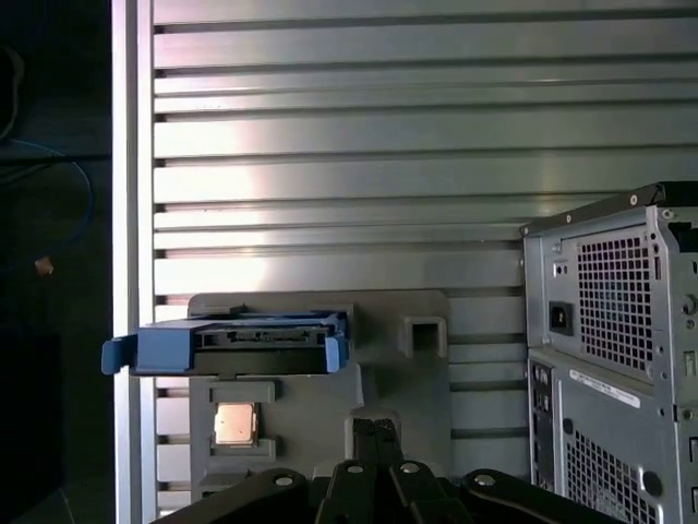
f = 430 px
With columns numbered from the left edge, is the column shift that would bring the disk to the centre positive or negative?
Positive.
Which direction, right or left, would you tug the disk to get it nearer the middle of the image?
Right.
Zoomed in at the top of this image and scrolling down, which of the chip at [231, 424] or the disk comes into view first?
The disk.
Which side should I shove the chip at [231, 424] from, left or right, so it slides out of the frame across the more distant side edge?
Left.
